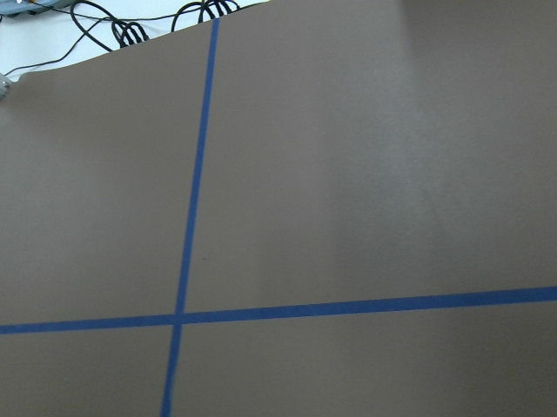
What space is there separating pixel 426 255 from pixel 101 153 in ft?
1.271

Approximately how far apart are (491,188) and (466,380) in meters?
0.155

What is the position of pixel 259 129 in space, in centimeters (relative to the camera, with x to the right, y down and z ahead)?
(-2.1, -8.4, 43.4)

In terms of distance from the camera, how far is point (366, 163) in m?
0.380

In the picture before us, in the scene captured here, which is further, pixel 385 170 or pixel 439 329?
pixel 385 170

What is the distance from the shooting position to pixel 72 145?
50.9 centimetres

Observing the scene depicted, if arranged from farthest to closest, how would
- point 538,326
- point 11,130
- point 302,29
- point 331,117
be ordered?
1. point 11,130
2. point 302,29
3. point 331,117
4. point 538,326

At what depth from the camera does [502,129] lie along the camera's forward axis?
0.356 metres

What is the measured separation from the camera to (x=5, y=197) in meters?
0.506

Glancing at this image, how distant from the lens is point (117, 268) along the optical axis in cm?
41.4

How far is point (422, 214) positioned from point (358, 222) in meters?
0.055

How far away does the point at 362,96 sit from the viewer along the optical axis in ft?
1.353

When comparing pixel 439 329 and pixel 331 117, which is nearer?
pixel 439 329

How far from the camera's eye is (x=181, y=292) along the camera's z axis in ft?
1.252

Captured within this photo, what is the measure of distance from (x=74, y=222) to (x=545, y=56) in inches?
20.21

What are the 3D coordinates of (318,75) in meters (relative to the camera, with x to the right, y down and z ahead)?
(0.044, -0.145, 0.440)

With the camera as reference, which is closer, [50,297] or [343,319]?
[343,319]

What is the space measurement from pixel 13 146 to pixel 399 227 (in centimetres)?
51.5

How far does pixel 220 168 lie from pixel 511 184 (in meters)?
0.273

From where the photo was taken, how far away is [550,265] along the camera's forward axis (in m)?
0.302

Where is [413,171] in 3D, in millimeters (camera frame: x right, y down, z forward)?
(122, -32, 364)

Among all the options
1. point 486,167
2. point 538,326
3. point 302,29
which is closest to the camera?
point 538,326

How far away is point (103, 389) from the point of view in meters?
0.364
